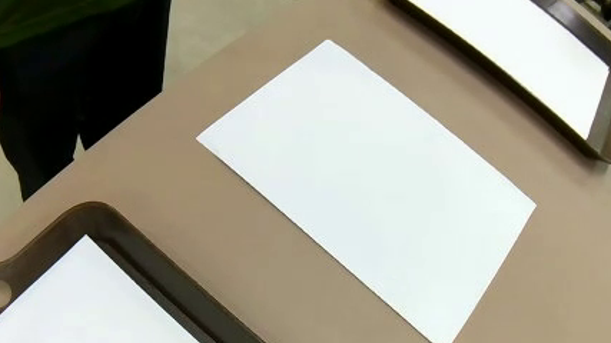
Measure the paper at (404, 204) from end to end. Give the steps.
Real span ≈ 29.5 cm
Edges: (266, 85), (491, 279)
Span in the image = √((491 - 266)² + (279 - 85)²) = 297 px
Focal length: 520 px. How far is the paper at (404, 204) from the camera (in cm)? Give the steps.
Depth = focal length · real span / span in the image = 520 · 29.5 / 297 = 51.6 cm
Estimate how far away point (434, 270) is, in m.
0.458
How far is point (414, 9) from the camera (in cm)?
57.6
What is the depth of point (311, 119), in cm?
50.3
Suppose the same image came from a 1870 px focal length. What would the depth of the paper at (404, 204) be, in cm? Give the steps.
Depth = focal length · real span / span in the image = 1870 · 29.5 / 297 = 185.7 cm
